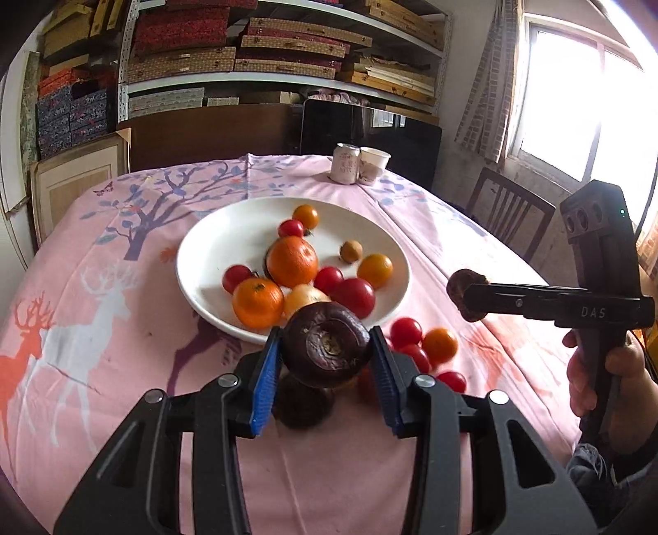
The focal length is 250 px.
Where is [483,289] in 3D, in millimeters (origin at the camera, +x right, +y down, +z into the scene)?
(107, 13, 147)

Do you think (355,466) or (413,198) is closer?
(355,466)

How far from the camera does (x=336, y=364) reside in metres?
0.102

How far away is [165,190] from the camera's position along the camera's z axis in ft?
1.437

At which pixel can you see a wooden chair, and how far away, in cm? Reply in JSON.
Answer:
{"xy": [510, 210], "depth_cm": 78.1}

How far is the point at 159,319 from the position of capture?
0.205m

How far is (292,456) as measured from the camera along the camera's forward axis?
13.7 cm

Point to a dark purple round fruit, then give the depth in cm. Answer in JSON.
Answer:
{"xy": [325, 344], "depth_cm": 10.6}

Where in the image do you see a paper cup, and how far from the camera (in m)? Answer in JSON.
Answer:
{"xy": [372, 167], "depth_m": 0.558}

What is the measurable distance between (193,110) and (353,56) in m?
0.983

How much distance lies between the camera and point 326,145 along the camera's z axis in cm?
119.4

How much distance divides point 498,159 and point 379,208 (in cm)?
118.6

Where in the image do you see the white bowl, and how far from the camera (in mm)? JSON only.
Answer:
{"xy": [198, 288], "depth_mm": 224}

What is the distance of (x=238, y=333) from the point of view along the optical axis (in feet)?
0.571

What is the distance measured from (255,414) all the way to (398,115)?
62.09 inches

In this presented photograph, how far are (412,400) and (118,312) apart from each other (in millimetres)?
271

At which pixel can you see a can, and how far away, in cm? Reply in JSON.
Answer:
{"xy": [348, 169], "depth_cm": 55.1}

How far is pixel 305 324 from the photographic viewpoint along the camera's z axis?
11.0 centimetres

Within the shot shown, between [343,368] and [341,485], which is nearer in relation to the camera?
[343,368]

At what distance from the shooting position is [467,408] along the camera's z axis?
0.217ft

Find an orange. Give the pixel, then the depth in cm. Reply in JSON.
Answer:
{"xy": [440, 346], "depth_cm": 19.8}

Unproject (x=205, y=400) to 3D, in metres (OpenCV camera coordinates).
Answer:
(-0.037, 0.040, 0.065)

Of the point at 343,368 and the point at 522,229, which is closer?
the point at 343,368
